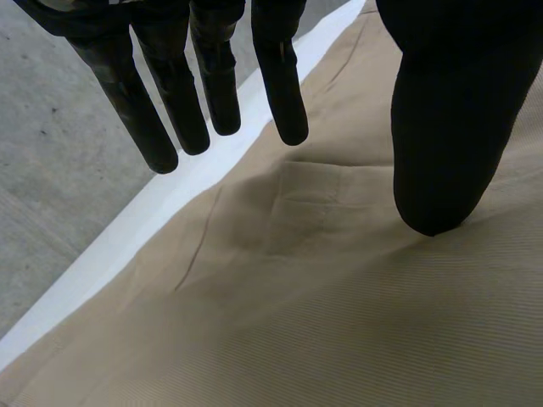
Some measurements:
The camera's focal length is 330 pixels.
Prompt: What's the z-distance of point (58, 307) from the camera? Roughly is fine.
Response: 38 centimeters from the camera.

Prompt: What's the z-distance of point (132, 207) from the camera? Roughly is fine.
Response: 51 centimeters from the camera.

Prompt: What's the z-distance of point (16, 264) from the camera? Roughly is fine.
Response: 42 centimeters from the camera.

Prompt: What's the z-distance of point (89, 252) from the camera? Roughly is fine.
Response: 46 centimeters from the camera.

